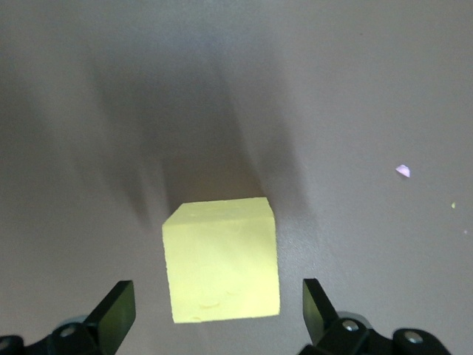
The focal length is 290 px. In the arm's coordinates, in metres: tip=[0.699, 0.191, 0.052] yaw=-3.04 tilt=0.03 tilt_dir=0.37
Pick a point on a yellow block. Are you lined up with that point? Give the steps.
Yellow block: at (219, 242)
Going straight down, the gripper lands at: (219, 282)
Gap right in the image ~ 0.001 m
Gap up in the image ~ 0.026 m
Image right, in the arm's axes = (cos(yaw), sin(yaw)) = (cos(-3.04), sin(-3.04)) = (-0.995, -0.101)
Image up, in the arm's axes = (-sin(yaw), cos(yaw)) = (0.101, -0.995)
Move = gap right * image right + gap up * image up = 0.001 * (-0.995, -0.101) + 0.026 * (0.101, -0.995) = (0.002, -0.026) m
Target = tip + move = (0.699, 0.191) + (0.002, -0.026) = (0.701, 0.165) m
Distance to move = sqrt(0.002**2 + (-0.026)**2) = 0.026 m
Lined up (within 0.02 m)? 0.026 >= 0.02, so no
